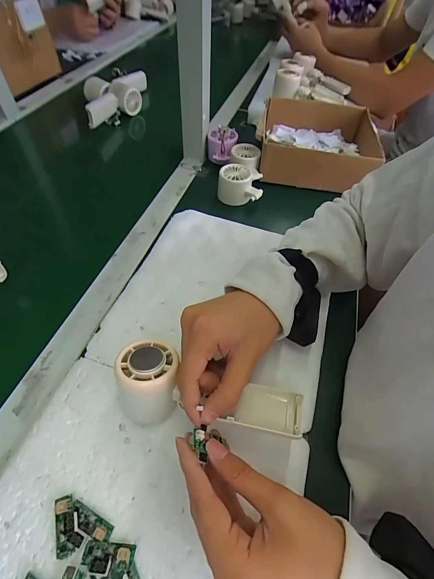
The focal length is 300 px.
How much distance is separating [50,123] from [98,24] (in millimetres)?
355

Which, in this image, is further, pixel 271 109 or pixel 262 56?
pixel 262 56

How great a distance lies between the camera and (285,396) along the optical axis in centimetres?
27.3

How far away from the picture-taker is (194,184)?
54.8cm

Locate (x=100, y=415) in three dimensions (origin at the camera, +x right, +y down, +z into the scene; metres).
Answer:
(-0.111, 0.120, 0.290)

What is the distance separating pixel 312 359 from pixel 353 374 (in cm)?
5.0

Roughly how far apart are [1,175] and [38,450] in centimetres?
62.6

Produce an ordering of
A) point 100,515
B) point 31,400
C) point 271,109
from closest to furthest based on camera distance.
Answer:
point 100,515
point 31,400
point 271,109

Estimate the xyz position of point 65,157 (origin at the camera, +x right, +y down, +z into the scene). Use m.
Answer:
(-0.447, -0.392, 0.900)

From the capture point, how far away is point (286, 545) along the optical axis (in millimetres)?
182

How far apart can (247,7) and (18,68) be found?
0.884 m

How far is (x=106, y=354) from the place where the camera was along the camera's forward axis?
1.086ft

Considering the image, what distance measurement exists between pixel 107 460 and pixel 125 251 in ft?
0.882

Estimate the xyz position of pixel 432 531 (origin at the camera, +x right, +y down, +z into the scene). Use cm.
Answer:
(18.0, 20.1, 25.3)

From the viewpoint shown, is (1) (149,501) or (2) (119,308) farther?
(2) (119,308)

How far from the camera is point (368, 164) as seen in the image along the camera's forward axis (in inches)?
19.67

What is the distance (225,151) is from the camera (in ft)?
1.818

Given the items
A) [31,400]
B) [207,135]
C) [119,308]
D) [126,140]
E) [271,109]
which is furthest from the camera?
[126,140]

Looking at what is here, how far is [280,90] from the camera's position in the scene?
720 millimetres

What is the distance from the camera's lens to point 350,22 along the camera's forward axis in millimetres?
929

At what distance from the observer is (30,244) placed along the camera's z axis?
2.251ft

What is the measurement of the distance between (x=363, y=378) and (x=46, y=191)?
805mm

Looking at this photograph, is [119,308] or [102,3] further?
[102,3]
